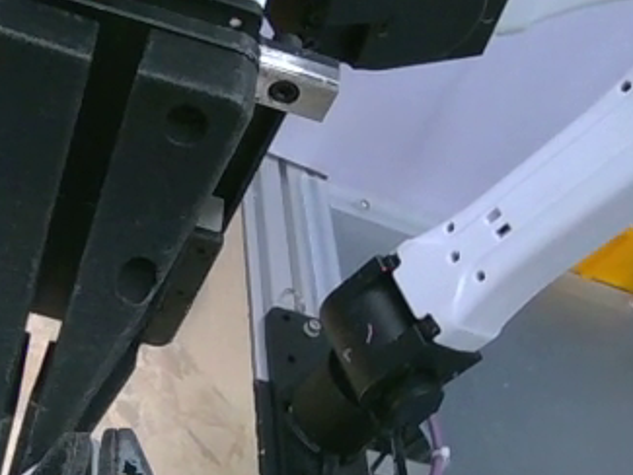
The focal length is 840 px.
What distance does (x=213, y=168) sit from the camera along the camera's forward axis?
151 millimetres

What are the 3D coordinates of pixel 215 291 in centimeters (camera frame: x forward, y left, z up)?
(64.9, 8.0, -4.2)

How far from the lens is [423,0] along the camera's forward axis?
0.250m

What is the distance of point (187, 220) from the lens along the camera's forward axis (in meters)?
0.156

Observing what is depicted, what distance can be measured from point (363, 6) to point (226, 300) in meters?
0.430

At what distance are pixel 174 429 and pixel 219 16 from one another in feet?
1.386

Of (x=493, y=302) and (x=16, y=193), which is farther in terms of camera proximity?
(x=493, y=302)

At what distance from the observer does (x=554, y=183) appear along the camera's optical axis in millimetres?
475

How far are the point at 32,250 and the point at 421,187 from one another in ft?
2.341

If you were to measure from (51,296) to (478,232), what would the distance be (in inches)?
14.15

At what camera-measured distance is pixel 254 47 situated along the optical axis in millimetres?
153

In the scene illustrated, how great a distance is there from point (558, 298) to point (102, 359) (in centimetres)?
80.6

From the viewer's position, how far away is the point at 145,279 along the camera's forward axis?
6.37 inches

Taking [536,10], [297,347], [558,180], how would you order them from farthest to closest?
[297,347], [558,180], [536,10]

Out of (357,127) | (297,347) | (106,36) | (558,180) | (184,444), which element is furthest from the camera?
(357,127)

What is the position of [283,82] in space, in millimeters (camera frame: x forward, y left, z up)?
(167, 7, 30)

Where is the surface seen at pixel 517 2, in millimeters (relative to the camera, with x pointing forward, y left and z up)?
(289, -61, 73)

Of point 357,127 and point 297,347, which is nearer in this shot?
point 297,347

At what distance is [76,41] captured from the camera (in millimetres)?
139

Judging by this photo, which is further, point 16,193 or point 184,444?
point 184,444

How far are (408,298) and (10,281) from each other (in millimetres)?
370

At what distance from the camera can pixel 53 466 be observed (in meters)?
0.114

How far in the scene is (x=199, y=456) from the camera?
535 millimetres
